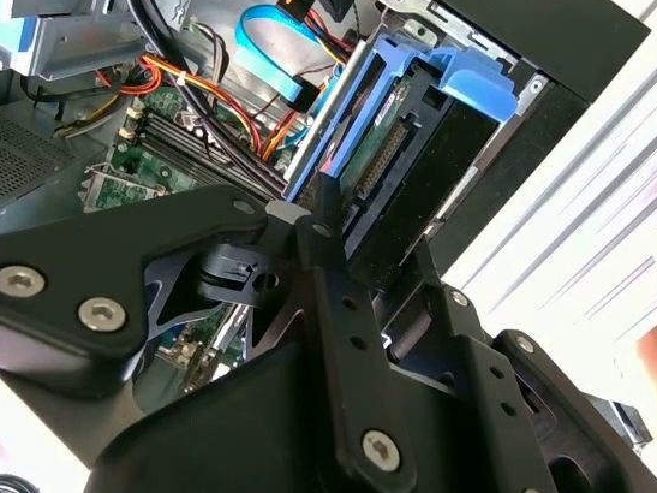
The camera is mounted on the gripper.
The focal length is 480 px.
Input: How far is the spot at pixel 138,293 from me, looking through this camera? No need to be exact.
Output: Looks like 7 cm.
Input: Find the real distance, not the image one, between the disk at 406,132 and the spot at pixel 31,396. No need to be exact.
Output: About 10 cm.
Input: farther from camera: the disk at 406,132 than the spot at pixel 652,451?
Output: No
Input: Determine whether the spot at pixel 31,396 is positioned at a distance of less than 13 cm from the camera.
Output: Yes
